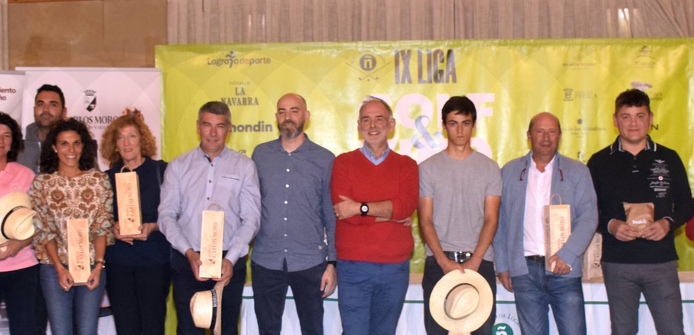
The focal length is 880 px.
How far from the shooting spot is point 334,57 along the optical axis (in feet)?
20.4

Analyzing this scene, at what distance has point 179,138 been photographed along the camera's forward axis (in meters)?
6.13

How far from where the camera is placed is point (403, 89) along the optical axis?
6.24 metres

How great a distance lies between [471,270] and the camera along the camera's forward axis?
4.14 meters

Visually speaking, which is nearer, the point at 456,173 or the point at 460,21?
the point at 456,173

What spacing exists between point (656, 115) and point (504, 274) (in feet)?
8.25

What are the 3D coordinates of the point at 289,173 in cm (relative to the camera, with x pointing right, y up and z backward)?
(-27, -3, -417)

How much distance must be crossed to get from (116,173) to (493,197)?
5.98ft

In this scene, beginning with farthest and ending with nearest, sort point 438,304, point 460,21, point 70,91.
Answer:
point 460,21
point 70,91
point 438,304

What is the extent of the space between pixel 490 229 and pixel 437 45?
2.35 m

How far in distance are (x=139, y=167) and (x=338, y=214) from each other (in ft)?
3.35

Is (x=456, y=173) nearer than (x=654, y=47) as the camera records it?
Yes

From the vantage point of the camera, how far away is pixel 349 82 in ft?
20.5

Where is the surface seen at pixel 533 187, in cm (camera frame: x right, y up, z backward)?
(91, -10, -430)

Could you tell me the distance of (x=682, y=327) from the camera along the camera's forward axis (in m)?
4.16

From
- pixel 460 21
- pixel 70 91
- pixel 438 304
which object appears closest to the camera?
pixel 438 304

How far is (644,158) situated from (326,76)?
8.58ft

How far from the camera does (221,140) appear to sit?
419cm

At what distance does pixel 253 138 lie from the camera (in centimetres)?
620

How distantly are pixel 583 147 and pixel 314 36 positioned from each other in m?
2.28

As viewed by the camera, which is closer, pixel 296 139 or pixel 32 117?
pixel 296 139

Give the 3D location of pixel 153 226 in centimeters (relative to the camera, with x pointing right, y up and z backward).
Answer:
(-94, -29, -422)

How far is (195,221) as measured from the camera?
4153 mm
